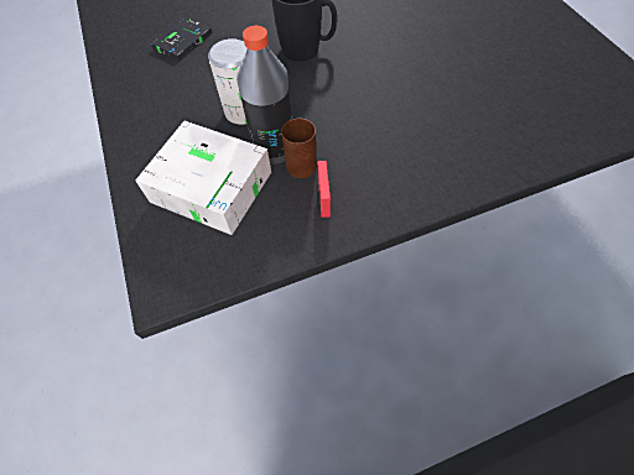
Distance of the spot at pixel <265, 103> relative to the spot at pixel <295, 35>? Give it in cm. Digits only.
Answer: 25.4
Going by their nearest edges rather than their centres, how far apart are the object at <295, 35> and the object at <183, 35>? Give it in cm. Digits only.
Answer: 14.9
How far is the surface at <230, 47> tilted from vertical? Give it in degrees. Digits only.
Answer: 90
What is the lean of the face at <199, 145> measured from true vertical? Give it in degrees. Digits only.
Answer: 90
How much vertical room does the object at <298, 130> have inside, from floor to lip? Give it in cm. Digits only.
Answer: 7.6
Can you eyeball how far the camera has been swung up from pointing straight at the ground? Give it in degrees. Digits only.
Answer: 29
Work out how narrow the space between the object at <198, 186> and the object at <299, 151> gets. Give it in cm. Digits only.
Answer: 2.5
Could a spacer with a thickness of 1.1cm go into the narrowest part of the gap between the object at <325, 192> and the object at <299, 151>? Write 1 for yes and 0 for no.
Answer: 1
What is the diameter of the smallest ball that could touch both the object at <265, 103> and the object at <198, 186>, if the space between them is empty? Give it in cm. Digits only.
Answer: 1.3
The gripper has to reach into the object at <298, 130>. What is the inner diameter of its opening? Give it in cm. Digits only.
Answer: 4.7
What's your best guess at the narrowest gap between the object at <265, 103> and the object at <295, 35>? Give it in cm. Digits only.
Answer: 17.5
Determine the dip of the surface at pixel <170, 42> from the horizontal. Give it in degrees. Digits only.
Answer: 0
